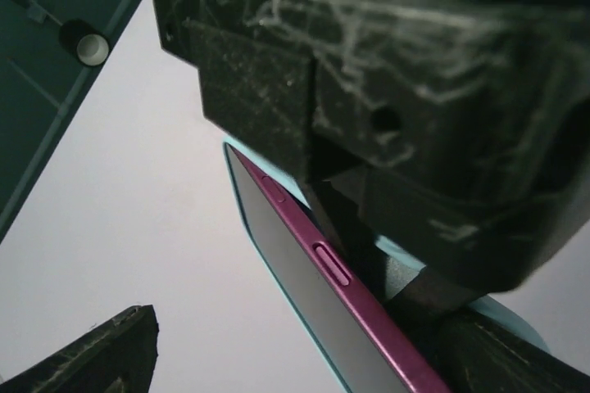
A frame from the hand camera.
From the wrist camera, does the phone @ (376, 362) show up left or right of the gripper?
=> Right, as far as I can tell.
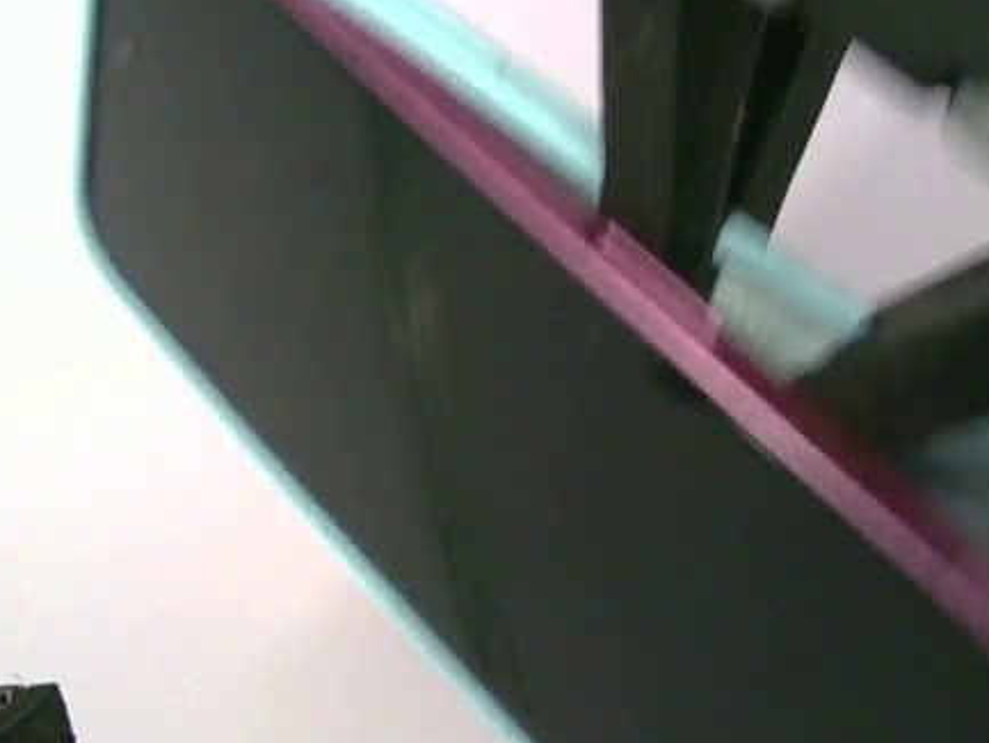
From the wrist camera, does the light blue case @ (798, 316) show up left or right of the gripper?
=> Right, as far as I can tell.
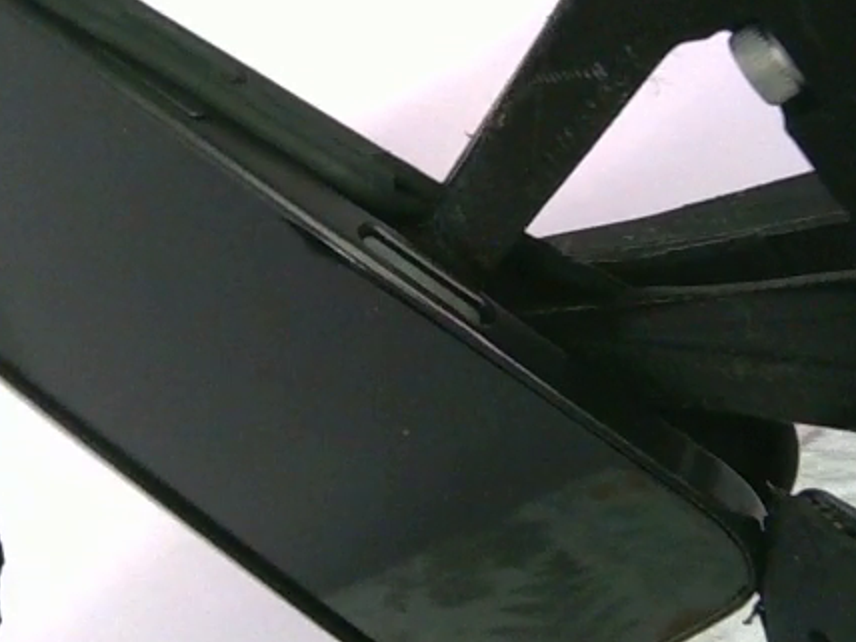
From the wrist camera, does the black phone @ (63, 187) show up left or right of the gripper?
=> Left, as far as I can tell.
